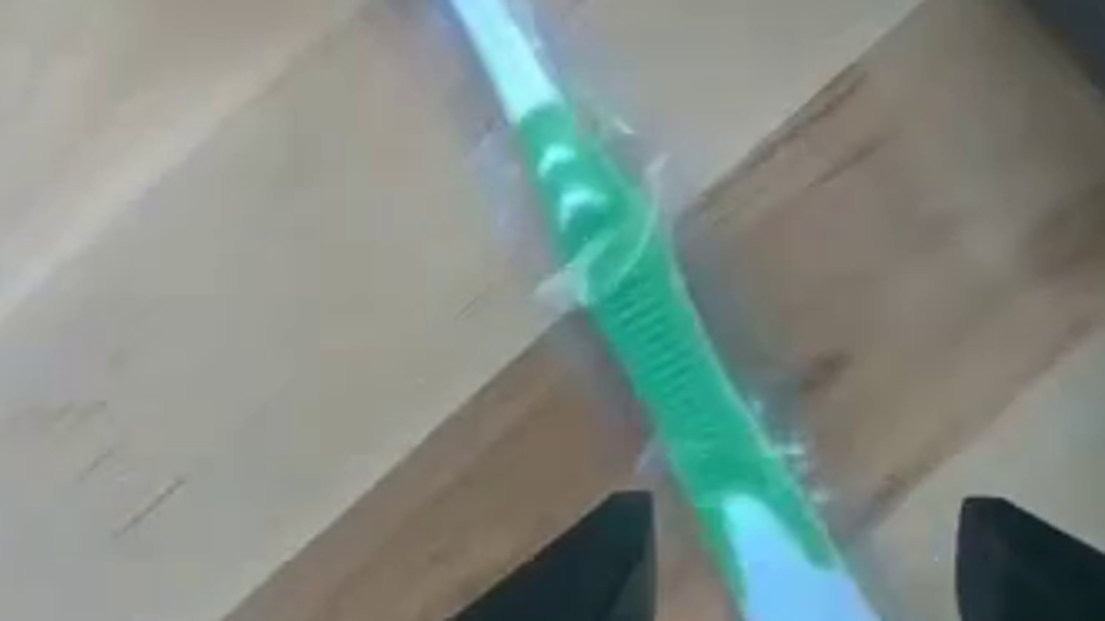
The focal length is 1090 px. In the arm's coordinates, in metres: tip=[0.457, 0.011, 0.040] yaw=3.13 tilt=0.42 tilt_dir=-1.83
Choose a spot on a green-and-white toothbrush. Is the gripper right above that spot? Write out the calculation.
Green-and-white toothbrush: pixel (669, 395)
Going straight down, the gripper lands at: (766, 537)
Gap right in the picture ~ -0.012 m
Gap up in the picture ~ 0.017 m
Picture right, in the arm's axes = (cos(yaw), sin(yaw)) = (cos(3.13), sin(3.13)) = (-1.000, 0.012)
Picture up, in the arm's axes = (-sin(yaw), cos(yaw)) = (-0.012, -1.000)
Move = gap right * picture right + gap up * picture up = -0.012 * (-1.000, 0.012) + 0.017 * (-0.012, -1.000) = (0.012, -0.017) m
Goal = tip + move = (0.457, 0.011) + (0.012, -0.017) = (0.469, -0.006) m
Distance to move = sqrt(0.012**2 + (-0.017)**2) = 0.021 m
Lined up (within 0.02 m)? 0.021 >= 0.02, so no
